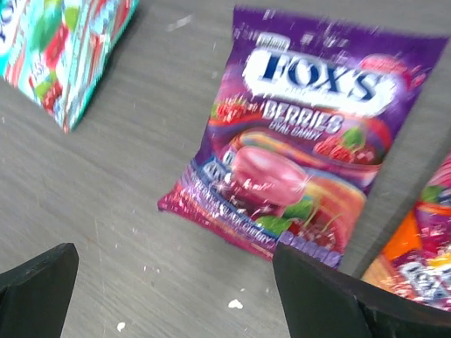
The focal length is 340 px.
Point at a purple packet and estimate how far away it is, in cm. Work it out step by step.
Pixel: (318, 93)
Opposite edges: (251, 251), (342, 21)
Apparent size = √((342 − 251)² + (251 − 21)²) = 247 px
Real size ≈ 16.5 cm
Depth = focal length × real size ÷ apparent size = 340 × 16.5 ÷ 247 = 22.7 cm
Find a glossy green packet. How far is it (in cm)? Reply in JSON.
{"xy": [48, 44], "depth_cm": 32.7}
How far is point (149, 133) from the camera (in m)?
0.303
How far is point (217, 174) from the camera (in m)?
0.242
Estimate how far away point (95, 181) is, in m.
0.323
